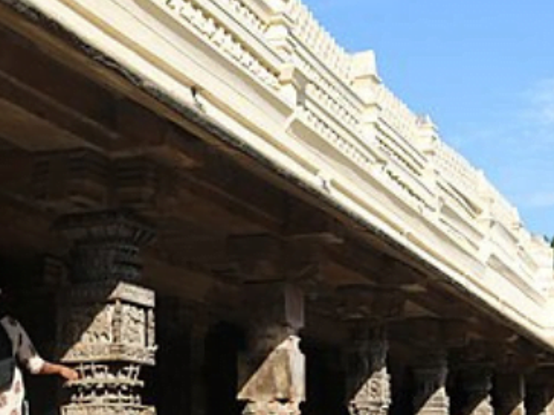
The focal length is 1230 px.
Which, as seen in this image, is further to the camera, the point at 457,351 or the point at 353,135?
the point at 457,351

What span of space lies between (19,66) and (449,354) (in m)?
11.4

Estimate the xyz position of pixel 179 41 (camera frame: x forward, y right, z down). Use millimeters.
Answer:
(8724, -687, -1154)

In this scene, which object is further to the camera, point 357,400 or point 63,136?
point 357,400

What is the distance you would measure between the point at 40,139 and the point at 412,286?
18.3ft

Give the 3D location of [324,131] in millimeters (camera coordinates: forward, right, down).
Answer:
(11749, 440, -704)

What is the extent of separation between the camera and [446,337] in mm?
14182

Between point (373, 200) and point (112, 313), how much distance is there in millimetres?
6351

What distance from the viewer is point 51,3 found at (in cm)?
703

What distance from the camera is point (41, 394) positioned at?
1088 cm

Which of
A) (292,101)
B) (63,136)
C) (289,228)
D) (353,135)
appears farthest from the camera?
(353,135)

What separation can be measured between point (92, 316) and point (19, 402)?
0.64 meters

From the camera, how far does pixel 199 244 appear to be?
33.5ft

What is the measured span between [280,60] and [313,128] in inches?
29.7

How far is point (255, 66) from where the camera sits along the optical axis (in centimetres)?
1035

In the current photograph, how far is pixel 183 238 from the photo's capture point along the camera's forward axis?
993 centimetres

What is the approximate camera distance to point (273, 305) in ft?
30.4

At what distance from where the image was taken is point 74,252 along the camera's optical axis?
7.14 m

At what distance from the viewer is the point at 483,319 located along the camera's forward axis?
14644 mm

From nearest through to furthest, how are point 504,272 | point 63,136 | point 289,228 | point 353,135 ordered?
point 63,136, point 289,228, point 353,135, point 504,272

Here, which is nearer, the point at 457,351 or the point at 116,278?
the point at 116,278

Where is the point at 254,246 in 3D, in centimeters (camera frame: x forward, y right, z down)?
(916, -17, 29)

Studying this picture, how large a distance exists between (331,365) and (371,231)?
10349mm
